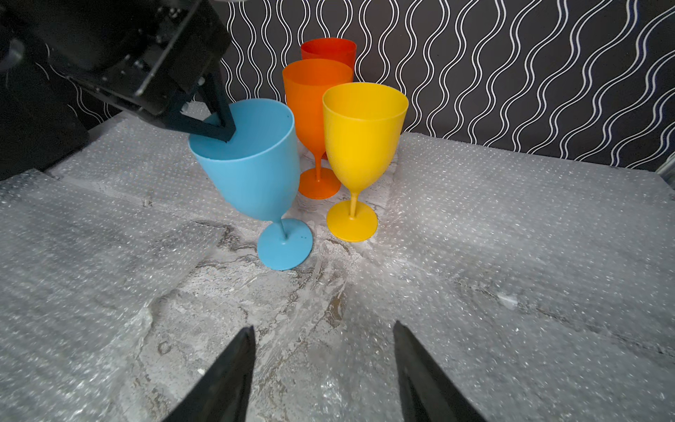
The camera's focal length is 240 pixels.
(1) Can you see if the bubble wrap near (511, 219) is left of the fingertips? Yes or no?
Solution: no
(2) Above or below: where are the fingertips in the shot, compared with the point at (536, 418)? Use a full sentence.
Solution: The fingertips appear above the point at (536, 418) in the shot.
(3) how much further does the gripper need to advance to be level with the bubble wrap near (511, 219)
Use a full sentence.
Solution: Measured along the approach axis, the fingertips are short of the bubble wrap near (511, 219) by 25.3 cm.
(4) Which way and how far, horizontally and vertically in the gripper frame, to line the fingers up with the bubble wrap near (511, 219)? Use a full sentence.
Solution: In gripper coordinates, pointing the fingers straight at the bubble wrap near (511, 219) calls for a shift of 27.3 cm to the right and 8.6 cm down.
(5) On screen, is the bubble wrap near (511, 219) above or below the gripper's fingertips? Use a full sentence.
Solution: In the image, the bubble wrap near (511, 219) is above the gripper's fingertips.
